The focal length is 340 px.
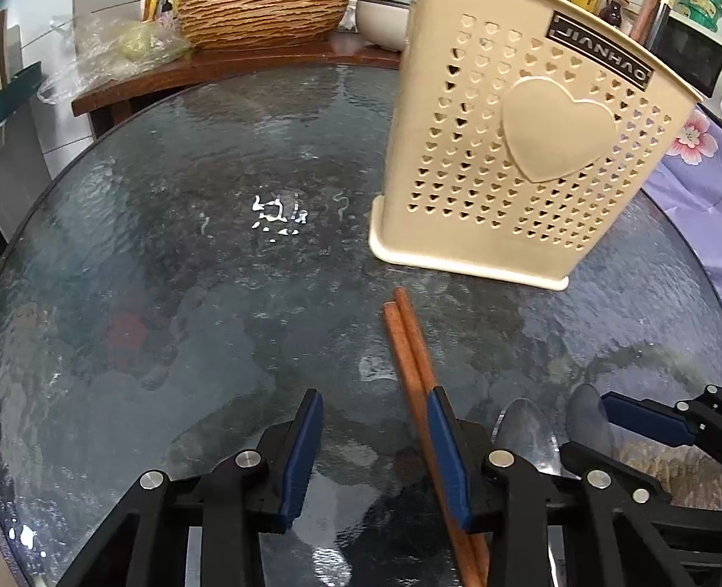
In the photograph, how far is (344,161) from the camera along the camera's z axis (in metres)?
0.26

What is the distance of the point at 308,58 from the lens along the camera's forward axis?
1.647ft

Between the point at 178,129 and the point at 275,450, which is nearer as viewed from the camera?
the point at 275,450

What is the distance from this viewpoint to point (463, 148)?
0.13 meters

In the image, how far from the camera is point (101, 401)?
0.12 meters

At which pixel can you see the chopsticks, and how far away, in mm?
[411, 357], 148 mm

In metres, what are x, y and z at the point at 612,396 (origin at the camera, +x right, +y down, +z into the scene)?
(0.130, 0.052, 0.132)

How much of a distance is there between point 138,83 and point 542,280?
707 mm

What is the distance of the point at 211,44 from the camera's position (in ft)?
1.58

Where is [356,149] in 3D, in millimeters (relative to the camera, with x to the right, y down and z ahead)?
(-5, -125, 272)

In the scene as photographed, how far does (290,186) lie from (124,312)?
5.50 inches

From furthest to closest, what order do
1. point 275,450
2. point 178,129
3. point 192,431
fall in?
point 178,129
point 192,431
point 275,450

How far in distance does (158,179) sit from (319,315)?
7.32 inches

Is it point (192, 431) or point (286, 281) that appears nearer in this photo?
point (192, 431)

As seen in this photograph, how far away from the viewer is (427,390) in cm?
13.8

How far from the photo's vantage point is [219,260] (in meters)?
0.18

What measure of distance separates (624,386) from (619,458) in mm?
50

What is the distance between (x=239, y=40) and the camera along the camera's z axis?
476mm
